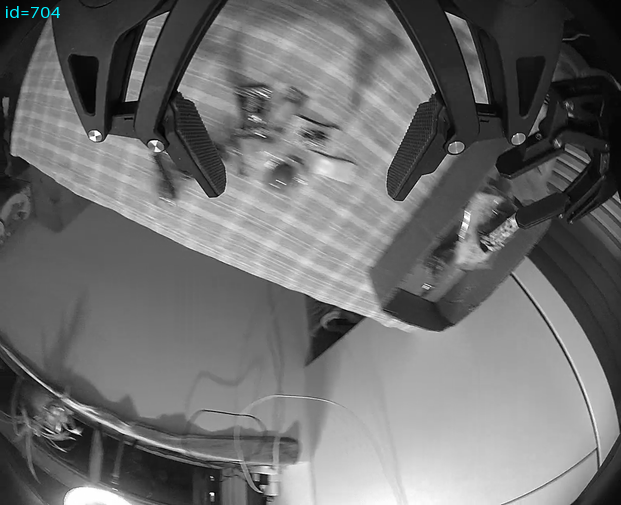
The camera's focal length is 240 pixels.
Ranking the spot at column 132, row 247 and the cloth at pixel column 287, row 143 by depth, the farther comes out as the spot at column 132, row 247.
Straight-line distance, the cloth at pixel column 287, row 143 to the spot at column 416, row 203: 0.162 meters.
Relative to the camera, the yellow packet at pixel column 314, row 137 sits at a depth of 0.205 meters.
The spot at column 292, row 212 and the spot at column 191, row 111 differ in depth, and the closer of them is the spot at column 191, row 111.
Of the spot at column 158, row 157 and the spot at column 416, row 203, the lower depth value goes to the spot at column 158, row 157.
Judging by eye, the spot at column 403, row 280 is 0.242 meters from the camera.
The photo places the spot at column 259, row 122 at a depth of 0.197 meters.
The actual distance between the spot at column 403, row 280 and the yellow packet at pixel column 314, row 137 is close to 0.171 meters.
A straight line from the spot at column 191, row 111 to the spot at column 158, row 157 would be 0.169 meters long.
